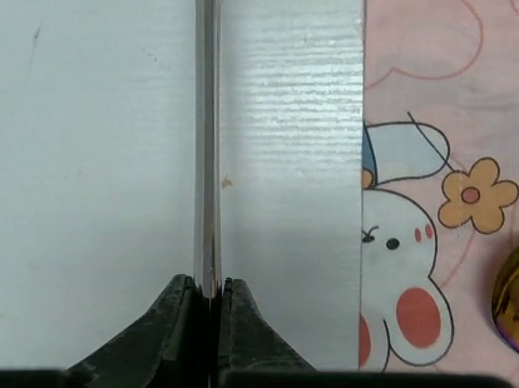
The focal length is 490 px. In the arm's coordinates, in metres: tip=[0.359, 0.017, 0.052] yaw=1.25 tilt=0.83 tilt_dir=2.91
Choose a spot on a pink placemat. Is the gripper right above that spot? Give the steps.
Pink placemat: pixel (503, 35)
Going straight down, the gripper lands at: (225, 273)
Gap right in the image ~ 0.096 m
Gap up in the image ~ 0.083 m
Image right, in the arm's axes = (cos(yaw), sin(yaw)) = (cos(1.25), sin(1.25)) = (0.315, 0.949)
Image up, in the arm's axes = (-sin(yaw), cos(yaw)) = (-0.949, 0.315)
Move = gap right * image right + gap up * image up = 0.096 * (0.315, 0.949) + 0.083 * (-0.949, 0.315) = (-0.049, 0.117) m
Target = tip + move = (0.359, 0.017) + (-0.049, 0.117) = (0.310, 0.134) m
Length of the move = sqrt((-0.049)**2 + 0.117**2) = 0.127 m
Lined up (within 0.02 m)? 0.127 >= 0.02, so no
